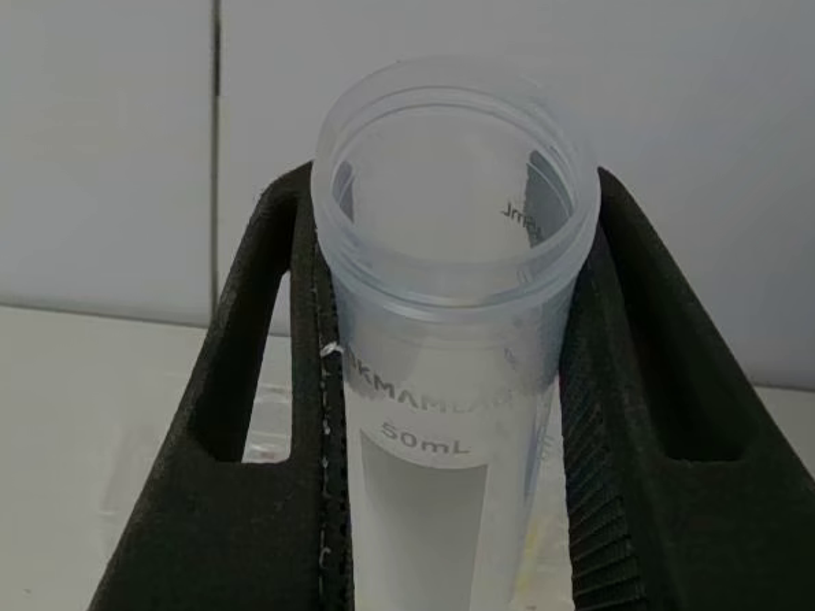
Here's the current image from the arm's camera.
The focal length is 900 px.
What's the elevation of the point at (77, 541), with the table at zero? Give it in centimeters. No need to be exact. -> 0
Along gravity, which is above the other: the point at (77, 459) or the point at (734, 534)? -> point at (734, 534)
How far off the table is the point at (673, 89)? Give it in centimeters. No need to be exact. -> 19
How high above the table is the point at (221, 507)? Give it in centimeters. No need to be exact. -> 31
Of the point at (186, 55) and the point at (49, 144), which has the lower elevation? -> point at (49, 144)
